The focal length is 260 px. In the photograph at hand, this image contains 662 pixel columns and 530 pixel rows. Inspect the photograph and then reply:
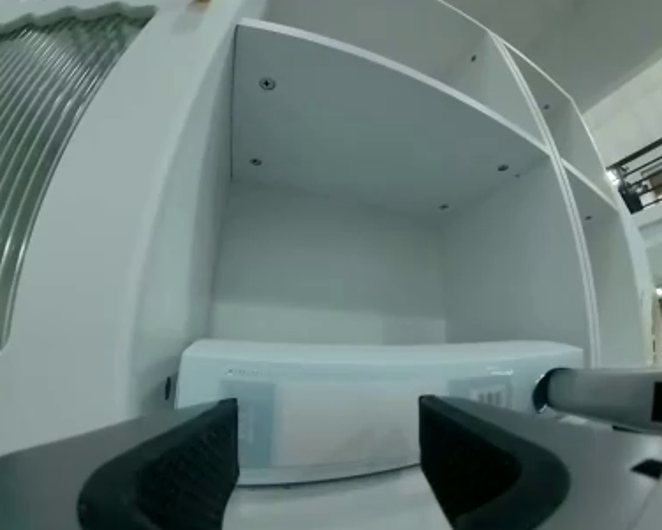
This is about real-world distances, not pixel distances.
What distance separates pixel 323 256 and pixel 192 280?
0.739 ft

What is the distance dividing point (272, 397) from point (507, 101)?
50.9cm

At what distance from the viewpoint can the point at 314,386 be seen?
105 mm

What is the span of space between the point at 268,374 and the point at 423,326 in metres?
0.38

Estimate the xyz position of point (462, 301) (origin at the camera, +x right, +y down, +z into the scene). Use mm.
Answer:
(221, 62, 420)

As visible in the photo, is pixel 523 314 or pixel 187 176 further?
pixel 523 314

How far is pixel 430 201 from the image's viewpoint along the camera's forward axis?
1.406 ft

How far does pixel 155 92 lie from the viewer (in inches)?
4.58

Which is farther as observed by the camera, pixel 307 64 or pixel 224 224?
pixel 224 224

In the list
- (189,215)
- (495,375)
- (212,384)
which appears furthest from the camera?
(189,215)

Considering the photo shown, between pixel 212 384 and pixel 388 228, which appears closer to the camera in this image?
pixel 212 384

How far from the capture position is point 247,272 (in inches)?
14.24

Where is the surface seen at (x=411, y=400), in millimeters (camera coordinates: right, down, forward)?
(37, 62, 111)

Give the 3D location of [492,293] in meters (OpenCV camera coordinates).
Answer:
(0.241, 0.042, 0.363)

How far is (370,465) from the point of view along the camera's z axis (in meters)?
0.10

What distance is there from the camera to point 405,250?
0.46 meters

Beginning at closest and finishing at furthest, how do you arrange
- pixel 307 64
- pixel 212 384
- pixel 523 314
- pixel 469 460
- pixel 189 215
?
pixel 469 460 → pixel 212 384 → pixel 189 215 → pixel 307 64 → pixel 523 314

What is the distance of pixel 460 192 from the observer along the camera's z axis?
0.39 meters

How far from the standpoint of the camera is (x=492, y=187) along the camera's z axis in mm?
369

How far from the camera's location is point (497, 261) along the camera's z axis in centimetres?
36.0

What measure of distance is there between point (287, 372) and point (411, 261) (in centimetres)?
38.9

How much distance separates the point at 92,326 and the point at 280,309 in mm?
285

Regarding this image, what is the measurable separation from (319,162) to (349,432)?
32.5 centimetres
